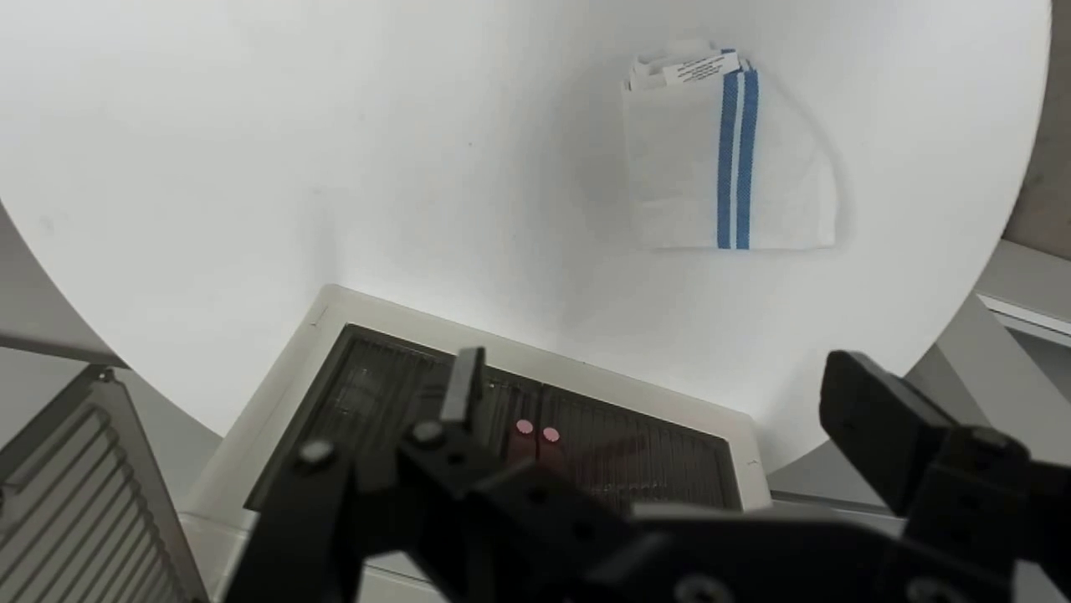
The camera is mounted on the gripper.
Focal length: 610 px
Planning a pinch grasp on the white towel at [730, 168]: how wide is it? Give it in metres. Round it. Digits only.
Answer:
0.15
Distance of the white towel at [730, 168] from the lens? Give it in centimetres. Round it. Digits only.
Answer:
50
